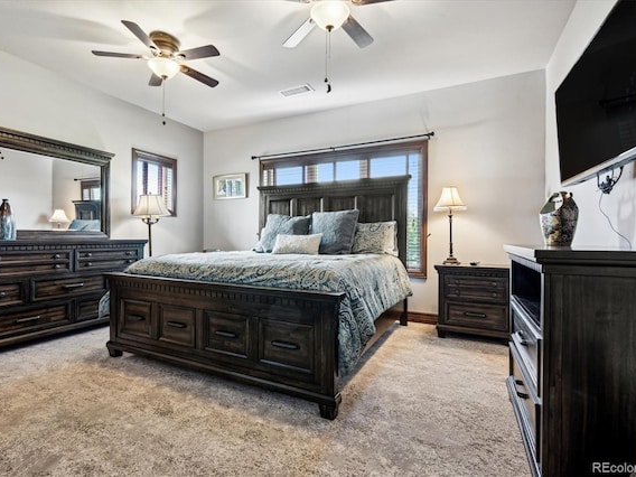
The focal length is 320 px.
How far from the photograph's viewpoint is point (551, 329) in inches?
44.4

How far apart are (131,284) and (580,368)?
9.13 feet

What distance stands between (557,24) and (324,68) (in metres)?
2.00

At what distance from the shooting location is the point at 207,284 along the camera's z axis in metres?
2.20

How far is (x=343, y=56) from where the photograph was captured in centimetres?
311

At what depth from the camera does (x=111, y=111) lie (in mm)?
3972

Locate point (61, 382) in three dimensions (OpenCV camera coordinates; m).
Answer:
(-1.79, 1.00, 2.16)

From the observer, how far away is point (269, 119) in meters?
4.83

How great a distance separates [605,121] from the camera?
1529 millimetres

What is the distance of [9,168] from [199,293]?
262 cm

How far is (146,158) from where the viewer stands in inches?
175

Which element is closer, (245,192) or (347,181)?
(347,181)

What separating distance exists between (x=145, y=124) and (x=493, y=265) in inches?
186

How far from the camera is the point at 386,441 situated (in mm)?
1609

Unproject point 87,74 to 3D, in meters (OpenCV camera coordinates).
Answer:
(-2.51, -1.79, 3.40)

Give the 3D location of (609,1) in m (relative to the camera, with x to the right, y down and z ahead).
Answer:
(1.67, -1.36, 1.90)

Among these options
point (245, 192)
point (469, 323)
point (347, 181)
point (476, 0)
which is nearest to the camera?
point (476, 0)

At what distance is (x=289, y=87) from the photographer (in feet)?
12.4

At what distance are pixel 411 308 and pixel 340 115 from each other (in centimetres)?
272

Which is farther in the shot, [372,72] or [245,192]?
[245,192]

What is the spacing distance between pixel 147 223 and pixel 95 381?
258 cm

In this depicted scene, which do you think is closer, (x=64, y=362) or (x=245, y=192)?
(x=64, y=362)

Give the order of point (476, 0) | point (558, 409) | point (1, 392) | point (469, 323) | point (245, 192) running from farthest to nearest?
1. point (245, 192)
2. point (469, 323)
3. point (476, 0)
4. point (1, 392)
5. point (558, 409)
